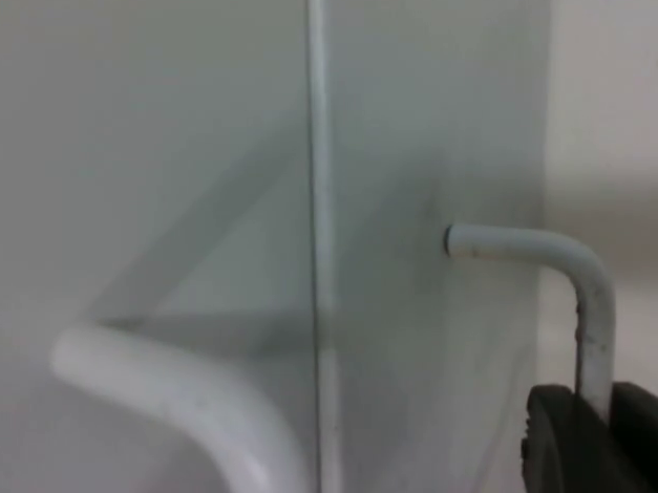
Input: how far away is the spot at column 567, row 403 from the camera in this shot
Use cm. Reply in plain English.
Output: From the viewpoint of this photo, the spot at column 567, row 403 is 10.8 centimetres away.
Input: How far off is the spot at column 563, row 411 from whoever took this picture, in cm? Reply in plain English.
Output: The spot at column 563, row 411 sits 10.5 centimetres from the camera.
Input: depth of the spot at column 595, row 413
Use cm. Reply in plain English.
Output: The distance from the camera to the spot at column 595, row 413 is 10.5 centimetres.
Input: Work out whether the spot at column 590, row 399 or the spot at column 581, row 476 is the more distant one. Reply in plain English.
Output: Of the spot at column 590, row 399 and the spot at column 581, row 476, the one sitting further away is the spot at column 590, row 399.
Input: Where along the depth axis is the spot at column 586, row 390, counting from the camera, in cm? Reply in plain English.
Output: The camera is separated from the spot at column 586, row 390 by 11.4 centimetres.
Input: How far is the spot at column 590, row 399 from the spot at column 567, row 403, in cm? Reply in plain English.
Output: The real-world distance between the spot at column 590, row 399 and the spot at column 567, row 403 is approximately 0.8 centimetres.
